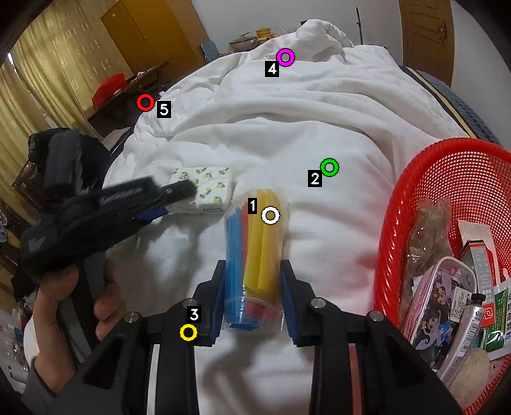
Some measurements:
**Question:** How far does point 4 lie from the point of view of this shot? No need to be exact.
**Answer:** 42 cm.

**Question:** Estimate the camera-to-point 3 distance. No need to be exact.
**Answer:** 6 cm.

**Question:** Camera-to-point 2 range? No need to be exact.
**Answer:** 17 cm.

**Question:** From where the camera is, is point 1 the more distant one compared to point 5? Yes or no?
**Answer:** No.

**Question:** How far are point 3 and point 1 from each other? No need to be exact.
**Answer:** 9 cm.

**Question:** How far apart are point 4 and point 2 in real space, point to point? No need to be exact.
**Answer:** 48 cm.

